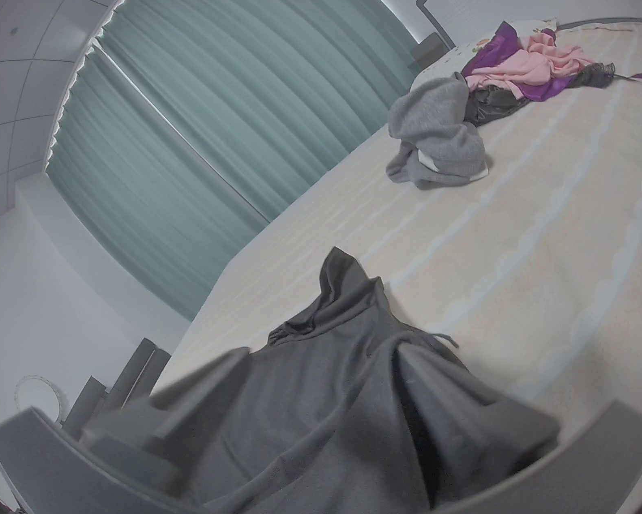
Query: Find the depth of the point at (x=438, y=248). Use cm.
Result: 20 cm
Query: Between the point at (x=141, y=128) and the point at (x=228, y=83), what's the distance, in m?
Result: 0.82 m
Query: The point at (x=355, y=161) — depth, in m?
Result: 0.78 m
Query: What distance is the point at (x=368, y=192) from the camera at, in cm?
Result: 44 cm
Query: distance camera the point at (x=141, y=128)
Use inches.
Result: 45 in
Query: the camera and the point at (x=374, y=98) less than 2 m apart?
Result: yes
